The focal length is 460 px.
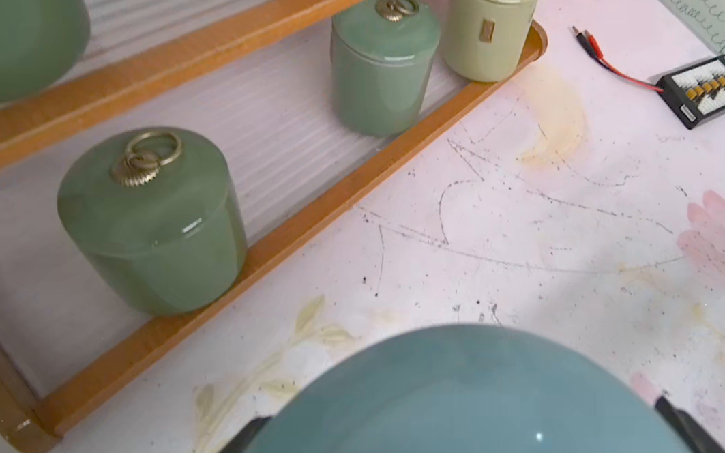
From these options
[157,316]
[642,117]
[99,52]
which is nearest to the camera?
[99,52]

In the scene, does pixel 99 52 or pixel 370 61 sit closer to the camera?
pixel 99 52

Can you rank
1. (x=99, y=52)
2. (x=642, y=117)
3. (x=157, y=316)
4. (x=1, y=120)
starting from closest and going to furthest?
1. (x=1, y=120)
2. (x=99, y=52)
3. (x=157, y=316)
4. (x=642, y=117)

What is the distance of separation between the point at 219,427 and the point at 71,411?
71 millimetres

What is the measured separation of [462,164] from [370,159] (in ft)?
0.293

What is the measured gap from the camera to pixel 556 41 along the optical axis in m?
0.499

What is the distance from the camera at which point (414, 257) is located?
36.4 cm

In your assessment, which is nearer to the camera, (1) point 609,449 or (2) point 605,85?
(1) point 609,449

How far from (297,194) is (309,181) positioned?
14mm

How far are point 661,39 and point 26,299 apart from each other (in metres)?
0.682

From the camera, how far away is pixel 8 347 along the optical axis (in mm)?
318

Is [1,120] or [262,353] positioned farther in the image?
[262,353]

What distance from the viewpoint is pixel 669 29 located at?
0.542 m

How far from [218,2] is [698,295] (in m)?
0.428

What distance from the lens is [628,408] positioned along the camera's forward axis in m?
0.066

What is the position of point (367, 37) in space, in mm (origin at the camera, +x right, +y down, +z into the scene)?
(6, -123, 317)

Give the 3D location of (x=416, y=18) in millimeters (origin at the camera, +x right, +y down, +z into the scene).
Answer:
(40, -143, 325)

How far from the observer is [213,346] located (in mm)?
327

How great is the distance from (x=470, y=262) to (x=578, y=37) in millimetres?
329

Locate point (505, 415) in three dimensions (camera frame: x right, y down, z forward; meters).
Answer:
(0.020, 0.024, 0.063)

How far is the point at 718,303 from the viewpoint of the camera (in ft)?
1.203

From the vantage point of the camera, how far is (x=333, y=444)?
0.065 m

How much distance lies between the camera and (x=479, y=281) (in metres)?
0.360
